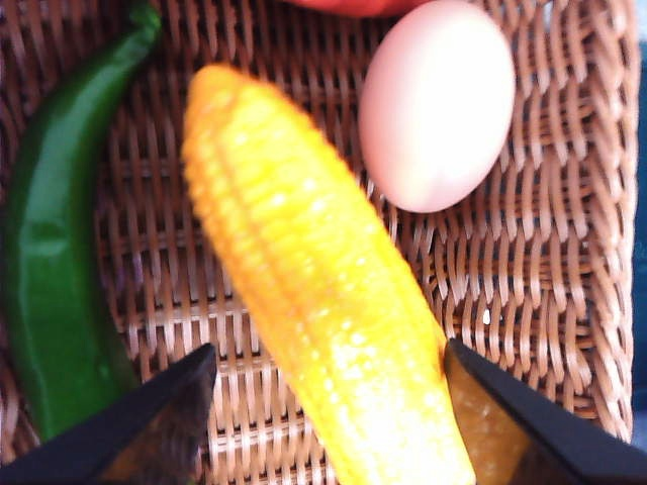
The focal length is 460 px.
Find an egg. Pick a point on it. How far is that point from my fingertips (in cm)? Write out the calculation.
Where the fingertips would meet: at (334, 353), depth: about 12.3 cm
Egg: at (437, 106), depth: about 12.8 cm
Ahead = object depth - fingertip depth = 12.8 - 12.3 = 0.5 cm
Right of the fingertips: about 2.9 cm
Down from the fingertips: about -6.8 cm
Distance = sqrt(ahead^2 + right^2 + down^2) = sqrt(0.5^2 + 2.9^2 + (-6.8)^2) = 7.4 cm
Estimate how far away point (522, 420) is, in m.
0.081
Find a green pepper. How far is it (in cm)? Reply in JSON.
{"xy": [51, 263], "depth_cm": 11.2}
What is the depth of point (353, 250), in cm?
10.8
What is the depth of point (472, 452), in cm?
10.3
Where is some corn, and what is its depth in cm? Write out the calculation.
Location: (324, 304)
Opposite edges: (253, 321), (393, 246)
Apparent span = sqrt((393 - 253)^2 + (321 - 246)^2) = 159 px
True span: about 4.1 cm
Distance from the camera = focal length * true span / apparent span = 460 * 4.1 / 159 = 11.9 cm
